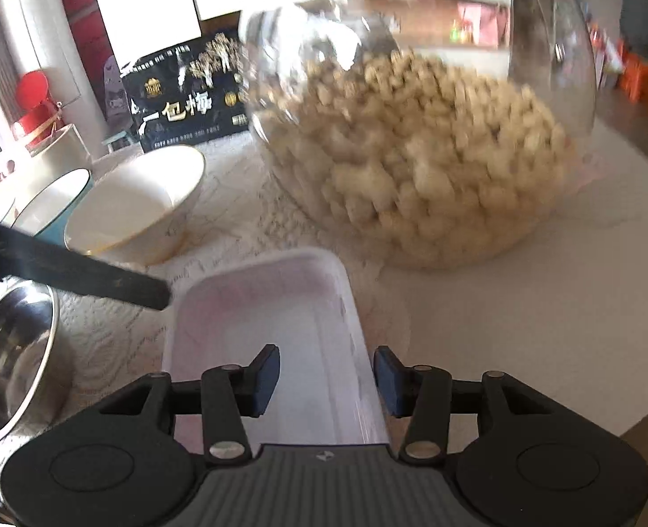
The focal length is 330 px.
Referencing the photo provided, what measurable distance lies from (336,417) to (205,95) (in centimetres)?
44.2

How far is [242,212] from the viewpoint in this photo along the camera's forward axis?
30.8cm

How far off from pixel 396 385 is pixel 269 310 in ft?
0.386

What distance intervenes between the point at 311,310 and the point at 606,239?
0.912 feet

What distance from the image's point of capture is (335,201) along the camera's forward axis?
0.611 ft

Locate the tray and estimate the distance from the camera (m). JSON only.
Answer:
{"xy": [251, 312], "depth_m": 0.198}

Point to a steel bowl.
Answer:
(10,366)

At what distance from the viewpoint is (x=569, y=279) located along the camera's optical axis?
0.208 metres

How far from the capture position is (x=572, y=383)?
0.521ft

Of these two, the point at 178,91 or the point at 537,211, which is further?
the point at 178,91

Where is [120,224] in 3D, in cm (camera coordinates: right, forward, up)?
(-21.4, 30.1, 4.2)

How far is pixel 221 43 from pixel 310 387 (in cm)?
44.1

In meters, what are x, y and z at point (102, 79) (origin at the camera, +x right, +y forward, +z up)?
(-1.211, 1.309, 1.018)

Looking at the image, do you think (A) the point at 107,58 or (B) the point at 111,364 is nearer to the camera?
(B) the point at 111,364

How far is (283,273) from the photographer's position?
19.6 centimetres

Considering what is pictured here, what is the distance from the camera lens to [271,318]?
19.4 centimetres

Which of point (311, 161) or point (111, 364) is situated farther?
point (111, 364)

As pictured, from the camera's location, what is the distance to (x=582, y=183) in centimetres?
27.5

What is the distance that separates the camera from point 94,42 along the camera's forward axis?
3.697 ft
